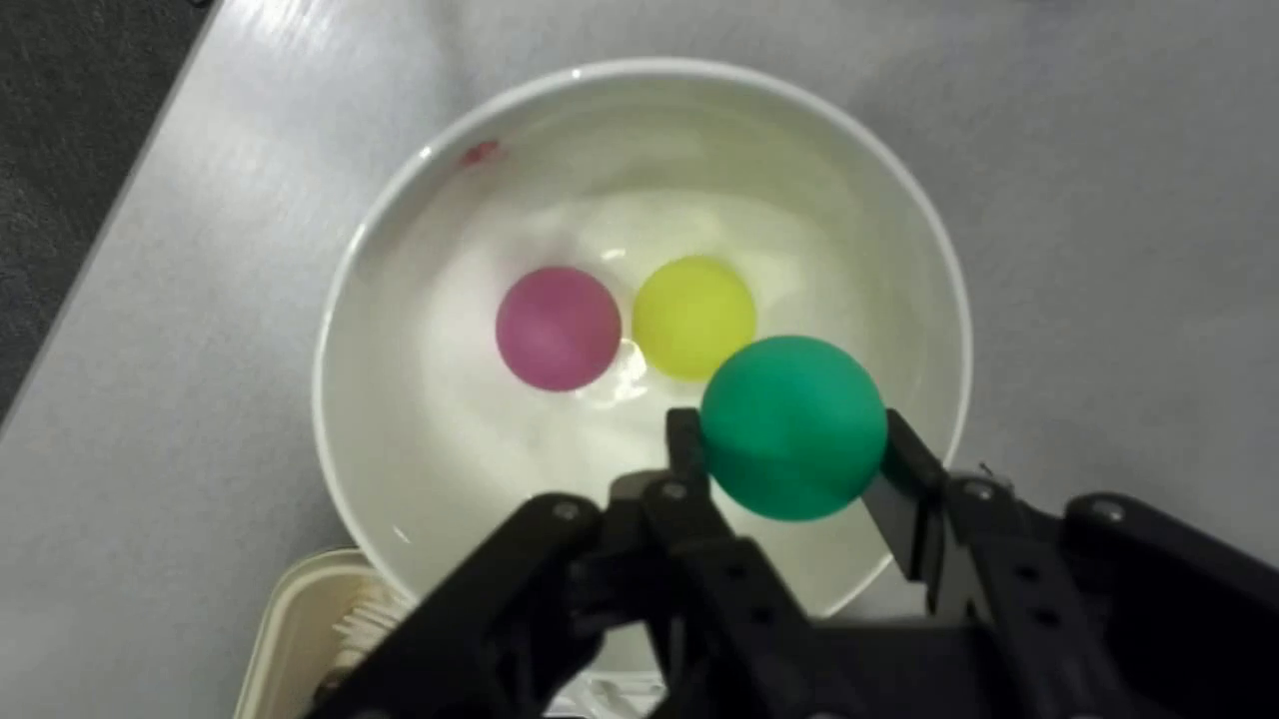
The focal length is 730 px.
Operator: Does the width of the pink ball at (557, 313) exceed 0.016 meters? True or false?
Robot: True
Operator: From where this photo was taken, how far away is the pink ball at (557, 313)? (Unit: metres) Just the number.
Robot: 0.217
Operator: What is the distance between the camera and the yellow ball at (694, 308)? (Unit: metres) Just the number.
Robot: 0.227
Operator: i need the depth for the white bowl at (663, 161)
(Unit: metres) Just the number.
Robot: 0.219
